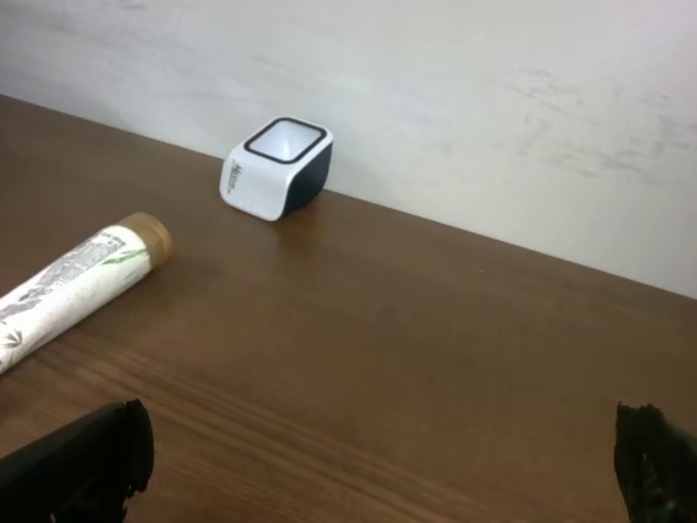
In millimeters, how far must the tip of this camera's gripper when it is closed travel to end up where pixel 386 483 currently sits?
205

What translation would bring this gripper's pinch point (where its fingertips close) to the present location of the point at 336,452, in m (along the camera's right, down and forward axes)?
(-0.011, 0.082, 0.194)

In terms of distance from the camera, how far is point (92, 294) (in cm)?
34.0

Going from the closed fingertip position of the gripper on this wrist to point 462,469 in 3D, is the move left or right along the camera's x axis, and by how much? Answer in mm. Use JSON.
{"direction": "right", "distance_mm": 67}

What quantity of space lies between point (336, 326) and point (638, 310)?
34.9 centimetres

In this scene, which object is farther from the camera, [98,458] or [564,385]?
[564,385]

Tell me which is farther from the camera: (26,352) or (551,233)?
(551,233)

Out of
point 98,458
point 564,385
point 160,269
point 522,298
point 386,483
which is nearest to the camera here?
point 98,458

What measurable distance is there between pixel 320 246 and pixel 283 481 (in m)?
0.284

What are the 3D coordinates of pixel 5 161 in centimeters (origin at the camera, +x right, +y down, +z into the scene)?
(-39.6, -11.5, 55.8)

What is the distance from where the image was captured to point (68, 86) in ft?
2.354

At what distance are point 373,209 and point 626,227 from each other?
30.8 centimetres

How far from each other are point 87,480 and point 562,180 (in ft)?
1.863

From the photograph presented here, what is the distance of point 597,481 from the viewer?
0.981 ft

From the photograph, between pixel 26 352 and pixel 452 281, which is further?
pixel 452 281

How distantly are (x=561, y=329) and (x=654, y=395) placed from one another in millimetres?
95

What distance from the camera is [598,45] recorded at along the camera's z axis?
0.473m

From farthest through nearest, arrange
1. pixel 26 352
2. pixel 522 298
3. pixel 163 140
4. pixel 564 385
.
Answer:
pixel 163 140
pixel 522 298
pixel 564 385
pixel 26 352

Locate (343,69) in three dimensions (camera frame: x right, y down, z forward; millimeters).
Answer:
(-5, -235, 575)

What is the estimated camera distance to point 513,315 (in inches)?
17.89

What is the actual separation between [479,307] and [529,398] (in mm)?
118

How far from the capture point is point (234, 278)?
1.426ft

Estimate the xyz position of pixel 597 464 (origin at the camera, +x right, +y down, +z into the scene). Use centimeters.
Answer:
(17.0, 13.8, 31.1)

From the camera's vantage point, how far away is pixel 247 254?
47.1cm

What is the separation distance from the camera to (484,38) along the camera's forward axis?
50.7 cm

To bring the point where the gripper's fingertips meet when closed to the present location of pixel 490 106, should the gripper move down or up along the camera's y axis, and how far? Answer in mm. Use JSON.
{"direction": "up", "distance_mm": 214}

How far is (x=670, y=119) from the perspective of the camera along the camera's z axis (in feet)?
1.576
